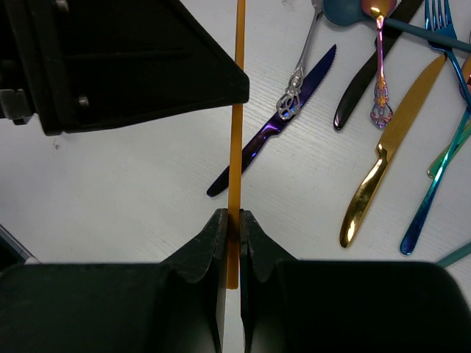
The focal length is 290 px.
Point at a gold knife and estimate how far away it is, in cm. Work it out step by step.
Pixel: (394, 132)
Opposite edges: (340, 240), (432, 62)
Size in the image = √((432 − 340)² + (240 − 62)²) = 200 px
True size ≈ 19.6 cm
Depth = focal length × true size / size in the image = 290 × 19.6 / 200 = 28.4 cm
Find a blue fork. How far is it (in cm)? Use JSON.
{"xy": [442, 23], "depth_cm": 28.1}
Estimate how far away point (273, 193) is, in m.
0.31
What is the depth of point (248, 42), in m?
0.34
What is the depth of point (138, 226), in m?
0.34
